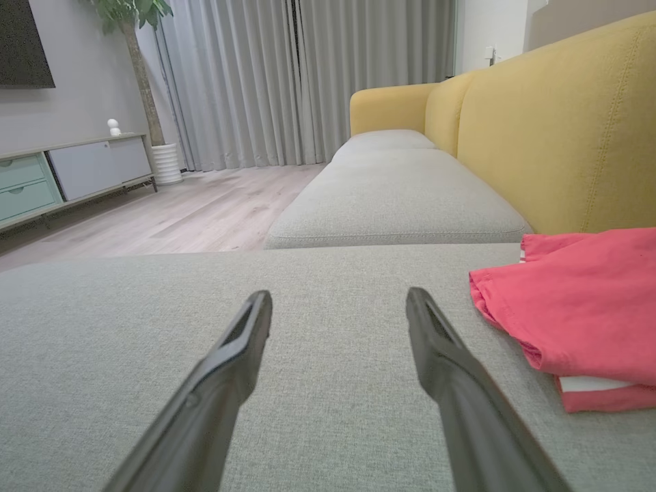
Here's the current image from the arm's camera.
> How far is the spot at [399, 88] from me, looking through this camera?
1: 5.2 m
2: 2.6 m
2
> What's the distance from my viewpoint to the TV cabinet at [14, 184]?
1: 3.0 m
2: 1.9 m
3: 1.2 m
4: 0.7 m
2
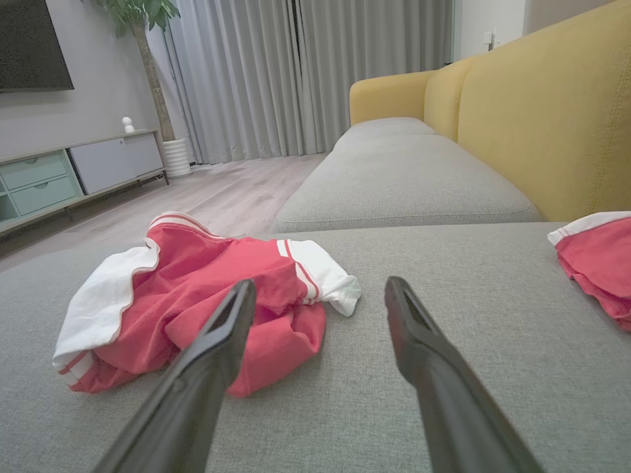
> How far is the garment at [190, 295] from me, looking through this camera? A rough figure will do.
0.2 m.
> What's the distance from my viewpoint to the spot at [13, 211]?
1: 3.0 m
2: 1.8 m
2
